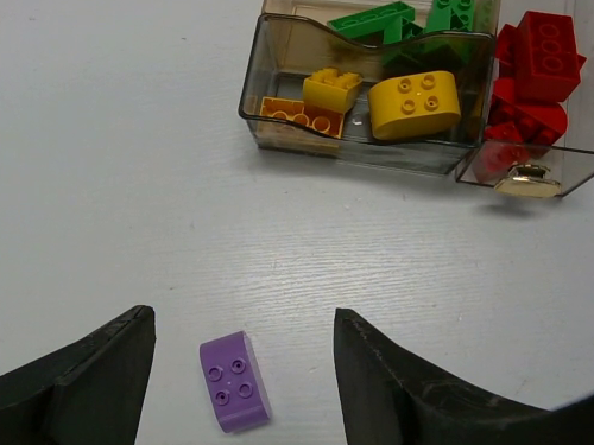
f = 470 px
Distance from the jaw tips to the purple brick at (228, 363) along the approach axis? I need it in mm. 62 mm
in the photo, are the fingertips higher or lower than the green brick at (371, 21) lower
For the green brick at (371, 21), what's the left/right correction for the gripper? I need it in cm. right 9.2 cm
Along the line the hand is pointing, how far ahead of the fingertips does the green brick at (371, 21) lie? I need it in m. 0.297 m
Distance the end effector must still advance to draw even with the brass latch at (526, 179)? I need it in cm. 15.7 cm
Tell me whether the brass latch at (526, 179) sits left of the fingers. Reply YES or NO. NO
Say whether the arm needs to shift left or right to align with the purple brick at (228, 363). left
